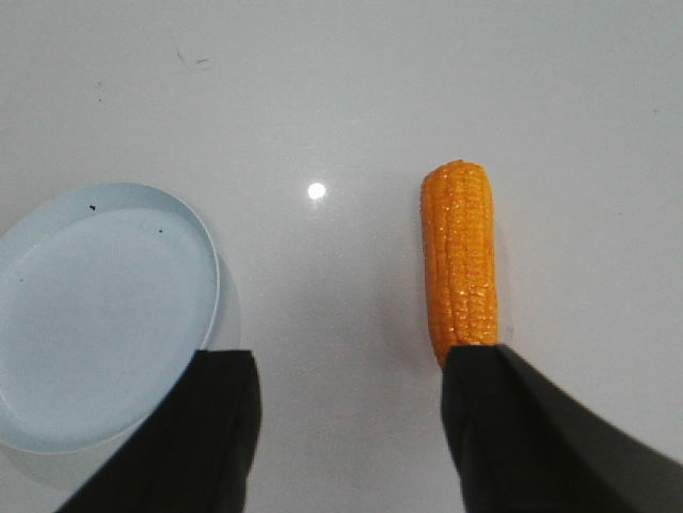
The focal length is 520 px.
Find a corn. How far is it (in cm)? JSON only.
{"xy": [459, 260], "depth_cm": 29.8}
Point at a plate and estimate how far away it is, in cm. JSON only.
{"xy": [64, 322], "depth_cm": 37.1}
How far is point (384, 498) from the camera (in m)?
0.294
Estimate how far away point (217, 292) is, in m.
0.352
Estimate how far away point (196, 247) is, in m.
0.379
